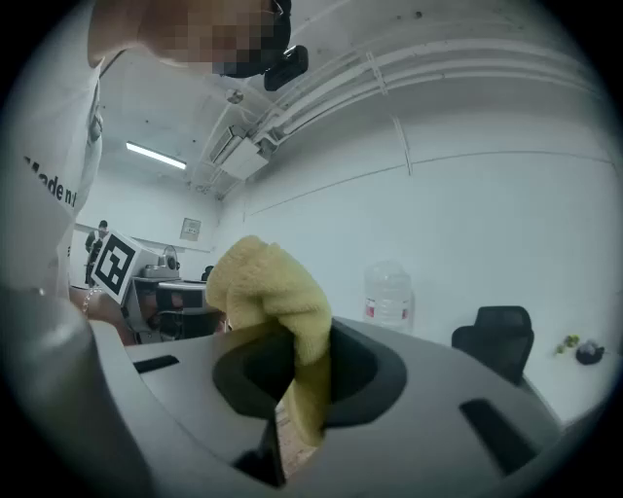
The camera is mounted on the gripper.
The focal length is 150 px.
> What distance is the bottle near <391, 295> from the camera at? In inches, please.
Approximately 26.4 in.
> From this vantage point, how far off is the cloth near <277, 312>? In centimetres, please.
Approximately 8.7 cm.
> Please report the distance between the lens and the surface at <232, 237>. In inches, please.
Approximately 105.9 in.
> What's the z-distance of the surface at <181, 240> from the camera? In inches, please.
Approximately 114.6 in.
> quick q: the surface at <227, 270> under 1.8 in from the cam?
No.
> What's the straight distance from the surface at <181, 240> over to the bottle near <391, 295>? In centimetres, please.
Approximately 431.0 cm.
